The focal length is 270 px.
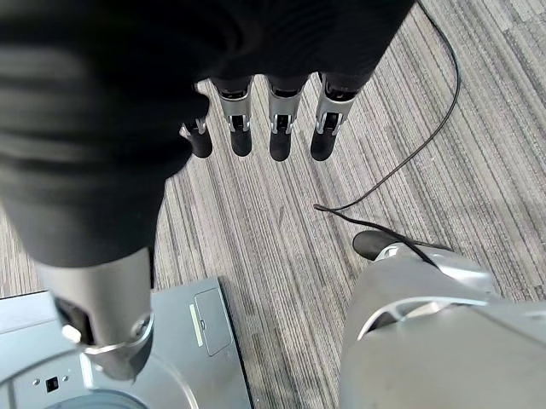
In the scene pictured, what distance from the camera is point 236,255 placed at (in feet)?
2.357

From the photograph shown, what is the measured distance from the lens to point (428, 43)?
53.3cm

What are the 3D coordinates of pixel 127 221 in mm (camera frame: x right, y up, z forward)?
(-31, -1, 62)

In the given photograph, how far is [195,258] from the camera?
30.64 inches

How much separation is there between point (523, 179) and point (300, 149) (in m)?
0.418

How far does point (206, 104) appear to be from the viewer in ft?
0.230

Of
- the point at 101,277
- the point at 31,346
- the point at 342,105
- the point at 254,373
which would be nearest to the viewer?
the point at 101,277

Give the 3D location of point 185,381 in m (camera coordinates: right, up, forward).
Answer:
(-0.140, -0.308, 0.507)

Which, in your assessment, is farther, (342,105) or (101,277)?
(342,105)

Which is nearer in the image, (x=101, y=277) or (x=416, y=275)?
(x=101, y=277)

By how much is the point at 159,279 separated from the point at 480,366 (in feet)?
2.721

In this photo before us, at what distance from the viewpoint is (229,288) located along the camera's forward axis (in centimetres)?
72.4

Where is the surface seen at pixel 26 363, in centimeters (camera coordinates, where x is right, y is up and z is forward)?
(-29.9, -18.8, 34.3)

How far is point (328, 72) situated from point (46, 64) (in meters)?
0.076

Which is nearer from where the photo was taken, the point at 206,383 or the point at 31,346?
the point at 31,346

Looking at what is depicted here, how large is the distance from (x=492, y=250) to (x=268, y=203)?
45.5 cm

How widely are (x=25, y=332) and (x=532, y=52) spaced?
922mm

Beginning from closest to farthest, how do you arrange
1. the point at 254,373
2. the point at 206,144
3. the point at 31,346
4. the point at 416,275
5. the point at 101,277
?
the point at 101,277, the point at 206,144, the point at 416,275, the point at 31,346, the point at 254,373

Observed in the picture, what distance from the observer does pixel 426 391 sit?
0.126 m

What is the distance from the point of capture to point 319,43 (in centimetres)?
7.4

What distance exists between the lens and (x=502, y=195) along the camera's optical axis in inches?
19.14

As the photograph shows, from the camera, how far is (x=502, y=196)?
48.6 centimetres

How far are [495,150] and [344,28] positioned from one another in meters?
0.589
